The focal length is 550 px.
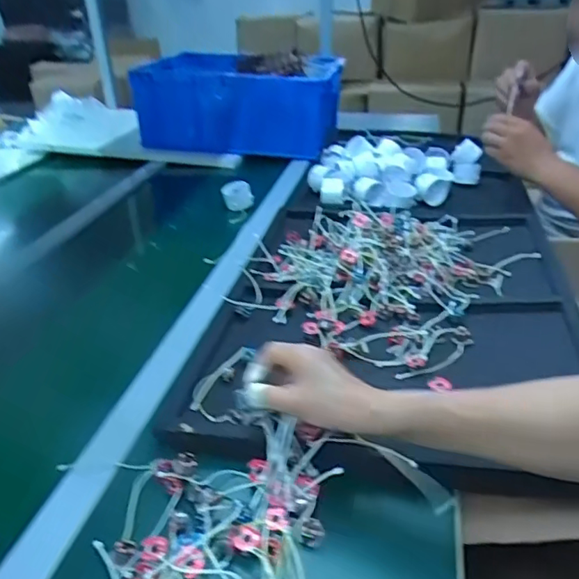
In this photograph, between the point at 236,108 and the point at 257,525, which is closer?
the point at 257,525

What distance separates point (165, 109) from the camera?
4.404 ft

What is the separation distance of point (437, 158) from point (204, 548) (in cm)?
90.5

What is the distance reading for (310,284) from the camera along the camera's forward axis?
719mm

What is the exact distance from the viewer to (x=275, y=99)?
4.019 feet

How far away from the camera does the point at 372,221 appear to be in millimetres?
811

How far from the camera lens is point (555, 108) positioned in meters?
1.15

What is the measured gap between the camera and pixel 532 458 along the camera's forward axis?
0.36 m

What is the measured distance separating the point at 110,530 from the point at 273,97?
1.00 meters

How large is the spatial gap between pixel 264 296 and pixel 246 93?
710 mm

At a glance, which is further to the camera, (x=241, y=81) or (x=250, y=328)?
(x=241, y=81)

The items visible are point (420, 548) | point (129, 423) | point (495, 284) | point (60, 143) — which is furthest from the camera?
point (60, 143)

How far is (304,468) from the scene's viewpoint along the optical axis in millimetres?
466

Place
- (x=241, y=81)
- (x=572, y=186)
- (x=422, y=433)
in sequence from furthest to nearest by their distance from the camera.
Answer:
(x=241, y=81) → (x=572, y=186) → (x=422, y=433)

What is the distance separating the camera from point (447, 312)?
0.67m

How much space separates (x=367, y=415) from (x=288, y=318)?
0.949 feet

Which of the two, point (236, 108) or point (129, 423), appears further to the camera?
point (236, 108)

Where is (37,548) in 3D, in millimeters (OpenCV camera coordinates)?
(-214, 220, 465)

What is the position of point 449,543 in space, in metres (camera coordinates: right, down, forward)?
(0.133, 0.211, 0.453)

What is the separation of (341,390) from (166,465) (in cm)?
17.4

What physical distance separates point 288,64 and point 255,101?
0.19m

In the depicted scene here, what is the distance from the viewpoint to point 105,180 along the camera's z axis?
4.895 ft

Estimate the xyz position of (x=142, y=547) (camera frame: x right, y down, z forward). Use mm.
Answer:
(-111, 194, 410)
